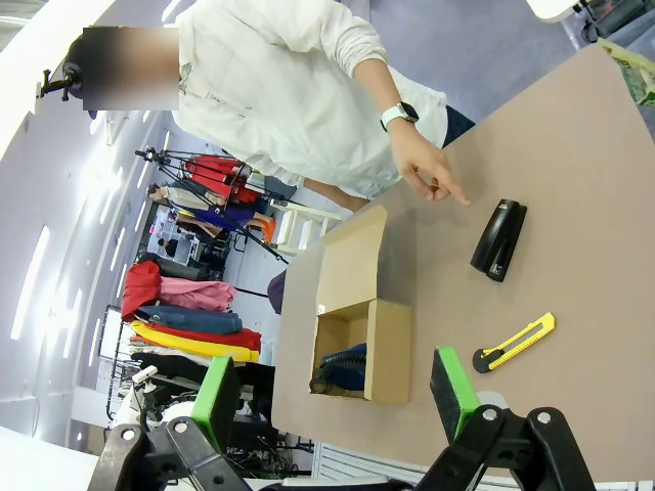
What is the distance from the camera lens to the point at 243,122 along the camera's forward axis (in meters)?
0.749

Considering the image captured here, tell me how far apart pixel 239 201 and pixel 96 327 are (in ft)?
12.360

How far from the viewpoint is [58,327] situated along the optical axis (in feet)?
12.619

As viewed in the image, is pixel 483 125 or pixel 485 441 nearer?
pixel 485 441

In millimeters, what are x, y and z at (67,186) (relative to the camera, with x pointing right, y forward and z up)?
(-2815, 3252, 712)

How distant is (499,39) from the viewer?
1600 millimetres

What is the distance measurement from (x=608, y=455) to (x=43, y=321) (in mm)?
4598

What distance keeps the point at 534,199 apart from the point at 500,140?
0.464 ft

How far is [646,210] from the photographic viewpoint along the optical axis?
31.9 centimetres

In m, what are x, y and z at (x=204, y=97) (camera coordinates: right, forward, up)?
(-0.261, 0.700, 0.325)

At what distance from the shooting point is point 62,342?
4.081m

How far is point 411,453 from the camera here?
570mm

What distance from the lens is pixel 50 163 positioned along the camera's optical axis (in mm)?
2682

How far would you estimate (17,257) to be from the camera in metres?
2.367

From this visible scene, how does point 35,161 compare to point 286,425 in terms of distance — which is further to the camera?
point 35,161

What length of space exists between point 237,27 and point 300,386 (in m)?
0.924

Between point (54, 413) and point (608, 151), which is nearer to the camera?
point (608, 151)

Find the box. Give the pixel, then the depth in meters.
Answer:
(386, 348), 0.629 meters
